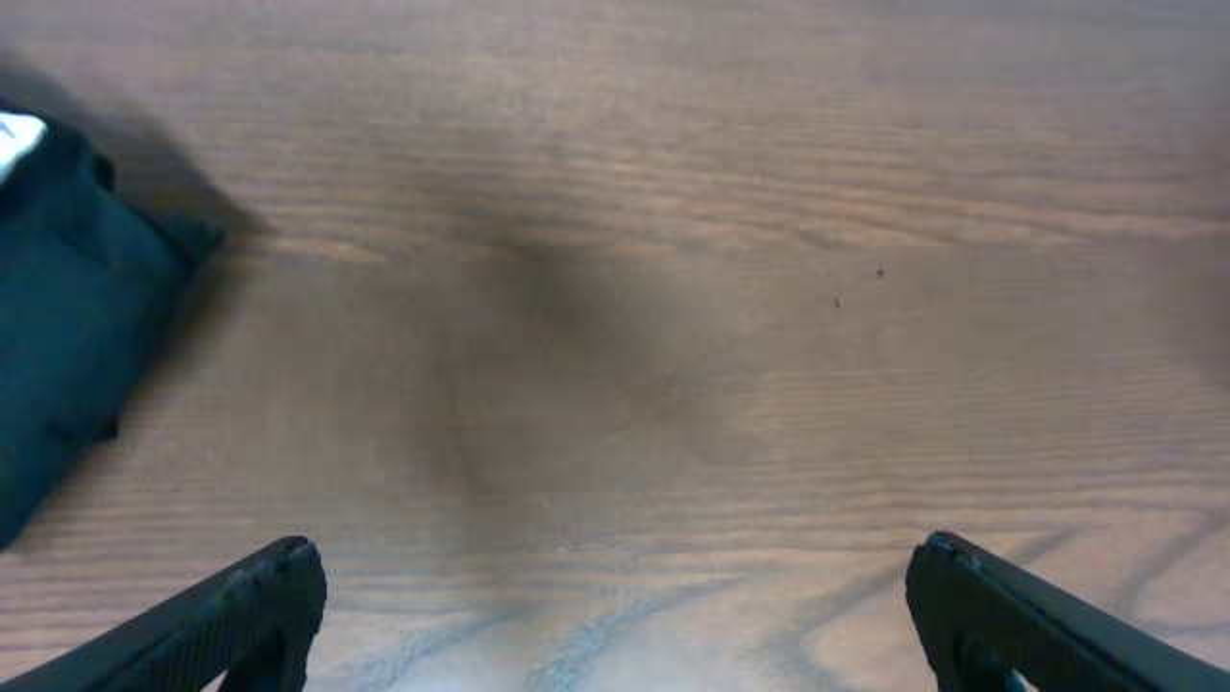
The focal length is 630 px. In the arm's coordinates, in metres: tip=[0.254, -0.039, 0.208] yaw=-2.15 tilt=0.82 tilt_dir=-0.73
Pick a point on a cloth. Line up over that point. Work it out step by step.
Cloth: at (100, 262)
Where the gripper would land: (541, 572)
Gap right in the picture ≈ -0.170 m
Gap up in the picture ≈ 0.104 m
Picture right, in the arm's axes = (cos(yaw), sin(yaw)) = (cos(-2.15), sin(-2.15)) = (-0.547, -0.837)
Picture up, in the arm's axes = (-sin(yaw), cos(yaw)) = (0.837, -0.547)
Move = gap right × picture right + gap up × picture up = -0.170 × (-0.547, -0.837) + 0.104 × (0.837, -0.547) = (0.180, 0.085) m
New position = tip + move = (0.254, -0.039) + (0.180, 0.085) = (0.434, 0.046) m
Length of the move = √(0.180² + 0.085²) = 0.199 m
Lined up to begin with (within 0.02 m)? 0.199 ≥ 0.02, so no
